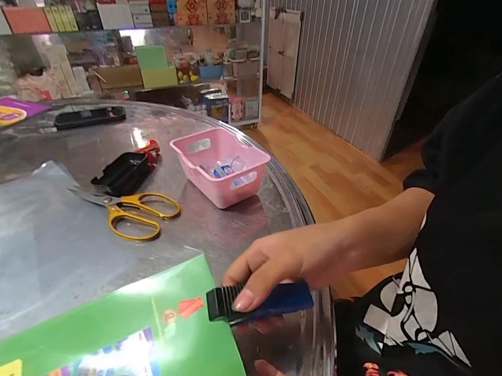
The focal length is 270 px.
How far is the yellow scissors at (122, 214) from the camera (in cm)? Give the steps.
Opposite edges: (72, 193), (177, 202)
True size across the line of sight ≈ 16.7 cm
Size in the image = √((177 - 72)² + (202 - 193)²) = 105 px
Distance from the camera = focal length · true size / size in the image = 270 · 16.7 / 105 = 42.9 cm
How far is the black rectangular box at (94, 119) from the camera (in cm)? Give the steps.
Opposite edges: (54, 122), (125, 112)
True size across the line of sight ≈ 18.3 cm
Size in the image = √((125 - 54)² + (122 - 112)²) = 72 px
Distance from the camera = focal length · true size / size in the image = 270 · 18.3 / 72 = 68.6 cm
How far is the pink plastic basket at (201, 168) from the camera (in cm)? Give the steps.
Opposite edges: (194, 133), (256, 194)
True size across the line of sight ≈ 14.4 cm
Size in the image = √((256 - 194)² + (194 - 133)²) = 87 px
Distance from the camera = focal length · true size / size in the image = 270 · 14.4 / 87 = 44.7 cm
